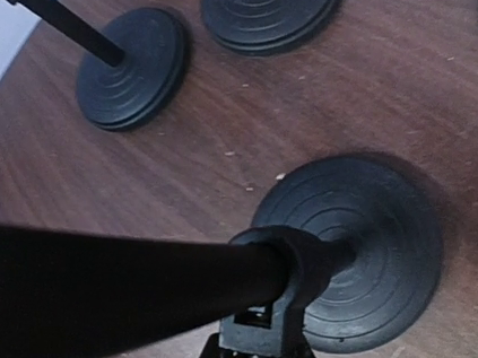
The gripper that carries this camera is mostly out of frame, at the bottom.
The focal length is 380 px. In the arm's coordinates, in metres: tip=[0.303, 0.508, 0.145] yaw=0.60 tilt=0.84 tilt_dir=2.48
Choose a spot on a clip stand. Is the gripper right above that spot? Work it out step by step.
Clip stand: pixel (131, 71)
Going straight down, the gripper lands at: (258, 348)
Gap right in the picture ~ -0.134 m
Gap up in the picture ~ 0.174 m
Picture right, in the arm's axes = (cos(yaw), sin(yaw)) = (cos(0.60), sin(0.60)) = (0.825, 0.565)
Picture up, in the arm's axes = (-sin(yaw), cos(yaw)) = (-0.565, 0.825)
Move = gap right * picture right + gap up * picture up = -0.134 * (0.825, 0.565) + 0.174 * (-0.565, 0.825) = (-0.209, 0.068) m
New position = tip + move = (0.303, 0.508) + (-0.209, 0.068) = (0.094, 0.576) m
Distance to move = sqrt((-0.209)**2 + 0.068**2) = 0.220 m
Lined up (within 0.02 m)? 0.220 >= 0.02, so no
